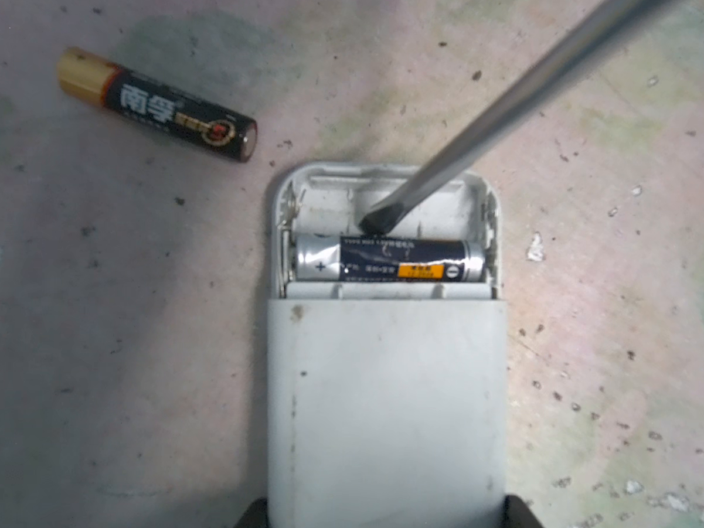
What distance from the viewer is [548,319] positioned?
0.328 ft

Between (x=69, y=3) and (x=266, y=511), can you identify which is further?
(x=69, y=3)

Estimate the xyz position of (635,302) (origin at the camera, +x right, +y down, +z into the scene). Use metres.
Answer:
(0.077, 0.010, 0.100)

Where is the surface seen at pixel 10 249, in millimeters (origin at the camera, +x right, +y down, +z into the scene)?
(-82, -3, 104)

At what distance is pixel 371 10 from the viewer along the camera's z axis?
105mm

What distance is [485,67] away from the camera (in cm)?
10.4

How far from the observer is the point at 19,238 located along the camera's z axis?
10.4cm

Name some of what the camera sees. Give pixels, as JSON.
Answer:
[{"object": "remote control", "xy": [384, 420]}]

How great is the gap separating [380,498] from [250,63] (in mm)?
102

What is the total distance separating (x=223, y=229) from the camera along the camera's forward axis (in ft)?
0.338

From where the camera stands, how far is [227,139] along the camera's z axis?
0.316 ft

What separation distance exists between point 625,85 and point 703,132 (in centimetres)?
2.5

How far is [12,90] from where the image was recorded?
106 mm

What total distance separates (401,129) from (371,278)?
0.039 metres

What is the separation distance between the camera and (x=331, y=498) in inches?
3.16

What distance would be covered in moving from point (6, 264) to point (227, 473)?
0.072 m
